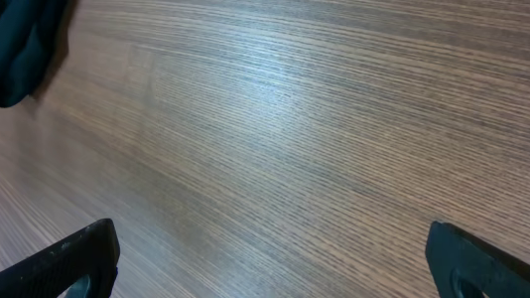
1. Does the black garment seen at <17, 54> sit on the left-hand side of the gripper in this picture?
Yes.
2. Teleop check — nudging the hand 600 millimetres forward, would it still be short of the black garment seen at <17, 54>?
No.
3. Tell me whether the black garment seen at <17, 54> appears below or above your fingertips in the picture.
Above.
